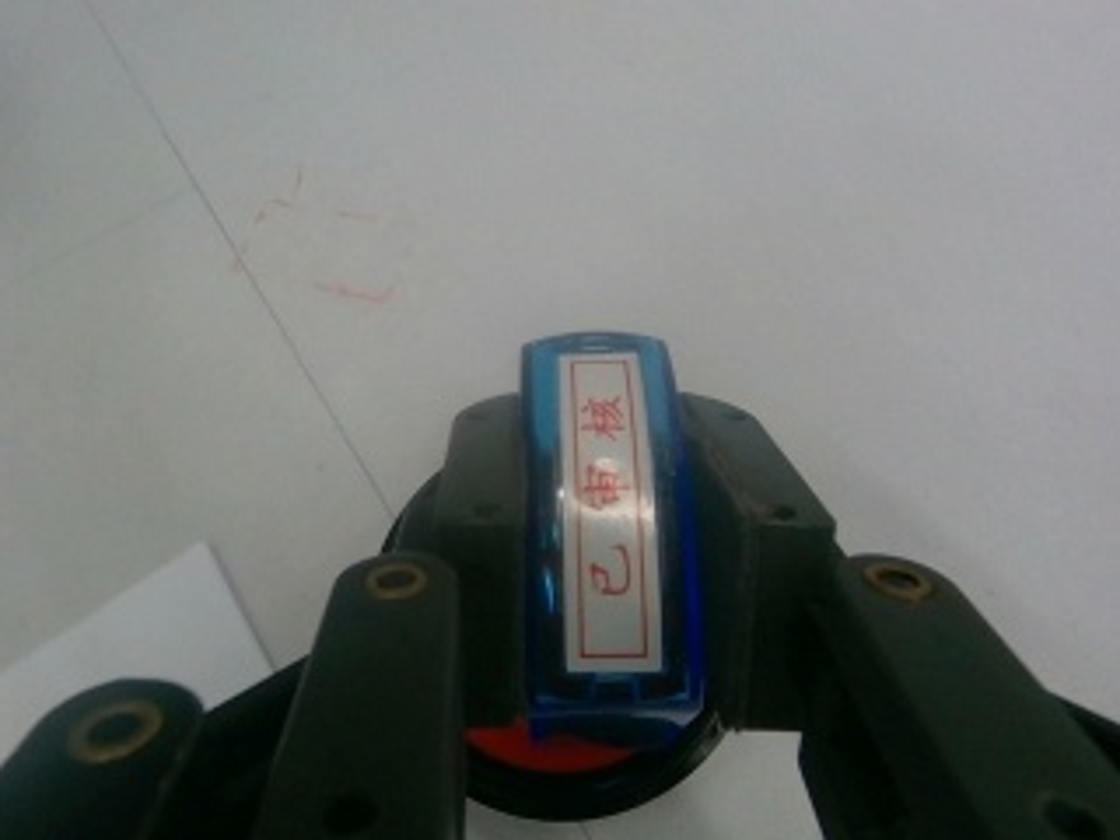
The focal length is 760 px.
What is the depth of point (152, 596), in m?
0.154
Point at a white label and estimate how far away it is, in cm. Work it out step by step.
Position in the image: (610, 547)
Opposite edges: (605, 354), (614, 669)
Apparent size = √((614 − 605)² + (669 − 354)²) = 315 px
Real size ≈ 3.9 cm
Distance = focal length × real size / apparent size = 760 × 3.9 / 315 = 9.4 cm
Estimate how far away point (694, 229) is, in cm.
18.4
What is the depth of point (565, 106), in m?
0.204
